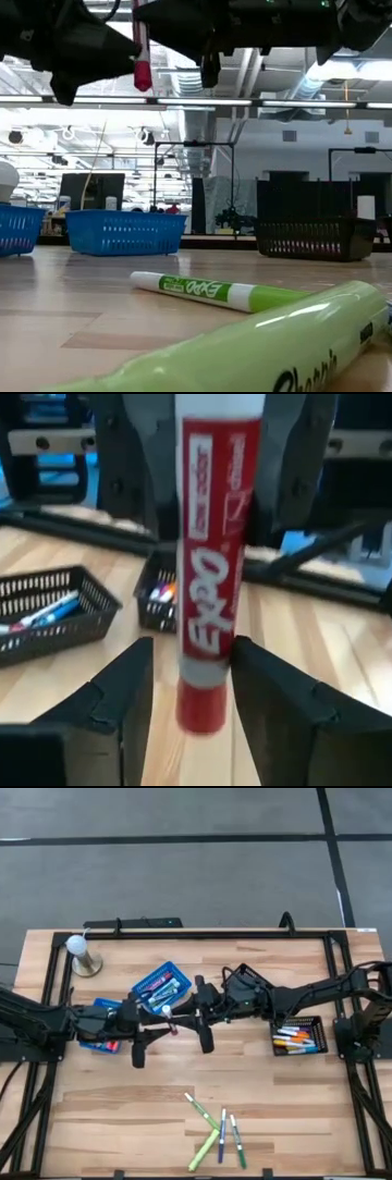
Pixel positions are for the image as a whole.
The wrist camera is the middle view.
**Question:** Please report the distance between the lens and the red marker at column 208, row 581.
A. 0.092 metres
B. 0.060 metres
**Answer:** A.

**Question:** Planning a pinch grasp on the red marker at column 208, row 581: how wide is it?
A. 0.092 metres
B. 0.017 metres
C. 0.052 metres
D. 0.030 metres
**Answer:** B.

